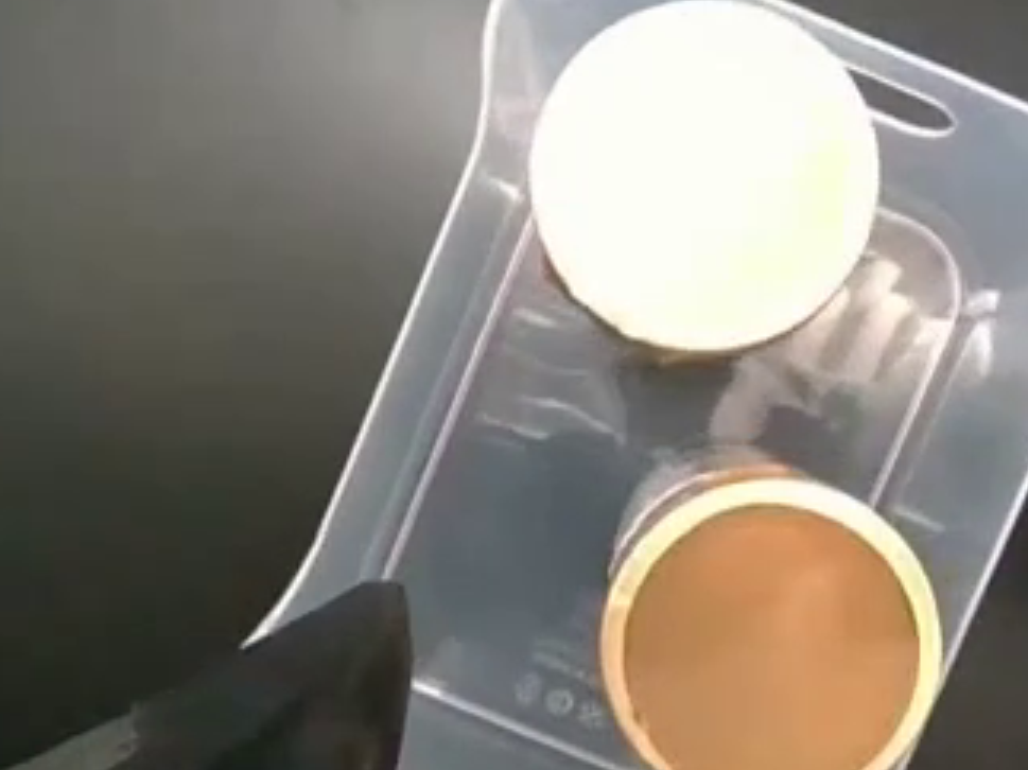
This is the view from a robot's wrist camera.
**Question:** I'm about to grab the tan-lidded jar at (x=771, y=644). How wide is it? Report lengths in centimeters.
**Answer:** It measures about 5.7 centimeters.

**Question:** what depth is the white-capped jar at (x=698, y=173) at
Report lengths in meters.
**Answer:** Maybe 0.163 meters.

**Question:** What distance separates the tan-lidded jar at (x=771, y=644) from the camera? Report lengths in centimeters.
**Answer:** Around 17.1 centimeters.

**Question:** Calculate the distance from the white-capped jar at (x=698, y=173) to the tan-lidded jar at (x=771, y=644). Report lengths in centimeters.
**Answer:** Straight line: 7.7 centimeters.

